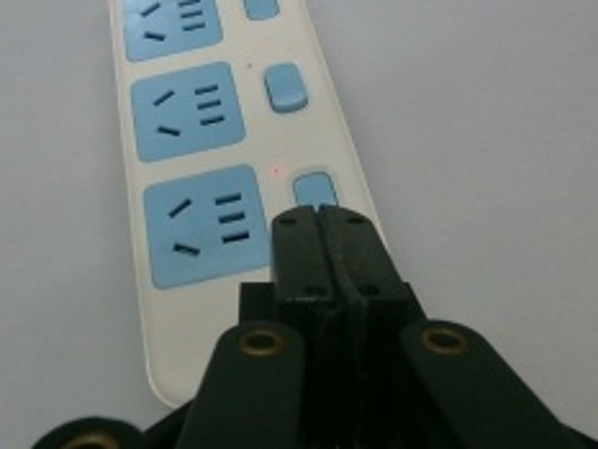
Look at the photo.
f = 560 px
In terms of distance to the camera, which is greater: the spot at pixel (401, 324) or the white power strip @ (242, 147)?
The white power strip @ (242, 147).
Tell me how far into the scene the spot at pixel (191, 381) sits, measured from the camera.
About 14.2 centimetres.
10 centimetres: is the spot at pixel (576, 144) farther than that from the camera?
Yes.
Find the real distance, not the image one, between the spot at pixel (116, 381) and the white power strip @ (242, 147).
About 8.2 centimetres.
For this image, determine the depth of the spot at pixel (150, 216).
About 16.3 centimetres.
